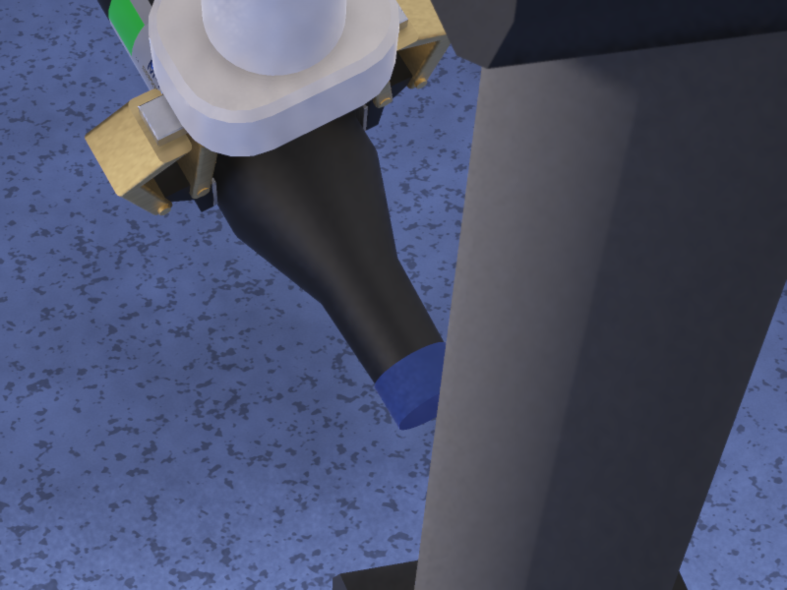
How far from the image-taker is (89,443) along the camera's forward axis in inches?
26.65

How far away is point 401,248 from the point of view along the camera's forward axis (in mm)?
768

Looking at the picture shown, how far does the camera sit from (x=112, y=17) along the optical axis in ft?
2.23

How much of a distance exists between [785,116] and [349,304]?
42.6 cm

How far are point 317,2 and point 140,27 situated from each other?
0.475 feet

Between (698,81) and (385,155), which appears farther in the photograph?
(385,155)

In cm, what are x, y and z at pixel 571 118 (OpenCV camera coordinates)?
(2.1, -2.1, 22.0)

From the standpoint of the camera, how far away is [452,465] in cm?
30.1

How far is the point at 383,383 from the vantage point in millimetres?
631

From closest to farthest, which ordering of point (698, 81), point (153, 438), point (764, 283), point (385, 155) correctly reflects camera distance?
1. point (698, 81)
2. point (764, 283)
3. point (153, 438)
4. point (385, 155)

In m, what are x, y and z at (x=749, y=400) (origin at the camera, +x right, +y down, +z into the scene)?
(0.135, 0.040, 0.694)

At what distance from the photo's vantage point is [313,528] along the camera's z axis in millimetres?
643

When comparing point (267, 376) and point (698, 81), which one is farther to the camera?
point (267, 376)

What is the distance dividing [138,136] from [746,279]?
15.39 inches

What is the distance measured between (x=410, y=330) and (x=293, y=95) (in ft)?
0.33

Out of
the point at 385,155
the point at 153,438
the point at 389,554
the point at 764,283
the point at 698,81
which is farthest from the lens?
the point at 385,155

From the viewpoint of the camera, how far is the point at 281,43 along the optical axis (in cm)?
55.3

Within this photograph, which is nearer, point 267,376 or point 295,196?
point 295,196

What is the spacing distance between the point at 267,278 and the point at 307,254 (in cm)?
11.7

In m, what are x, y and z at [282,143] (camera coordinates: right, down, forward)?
(-0.036, -0.050, 0.595)

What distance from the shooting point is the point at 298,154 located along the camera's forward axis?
63.5 centimetres

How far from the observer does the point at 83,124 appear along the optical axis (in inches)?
33.13

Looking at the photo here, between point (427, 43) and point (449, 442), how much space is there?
1.177ft
